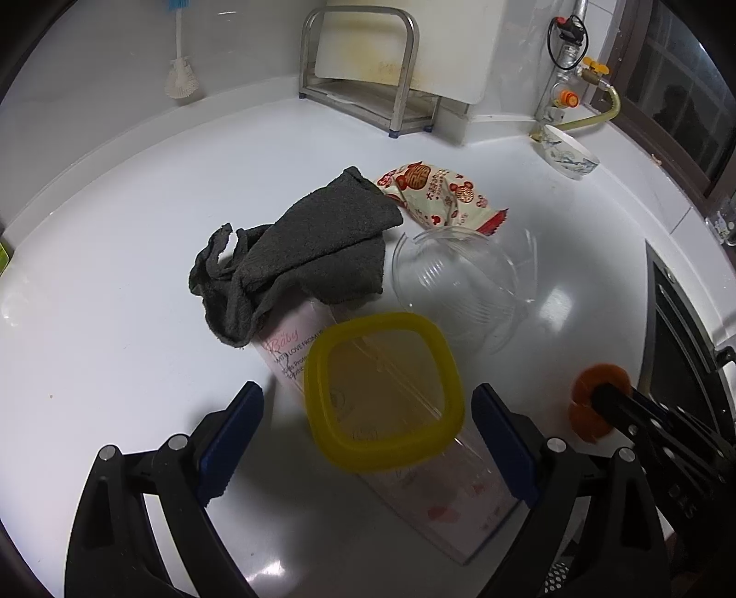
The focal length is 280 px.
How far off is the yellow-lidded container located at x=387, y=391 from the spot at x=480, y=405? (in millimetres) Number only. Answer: 51
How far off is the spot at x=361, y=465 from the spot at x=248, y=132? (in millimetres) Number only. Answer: 357
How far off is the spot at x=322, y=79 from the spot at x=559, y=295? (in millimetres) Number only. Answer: 450
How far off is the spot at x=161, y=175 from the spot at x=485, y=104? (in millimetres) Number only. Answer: 425
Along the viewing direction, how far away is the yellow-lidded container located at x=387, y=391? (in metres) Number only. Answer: 0.137
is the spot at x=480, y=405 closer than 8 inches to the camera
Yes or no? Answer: Yes.
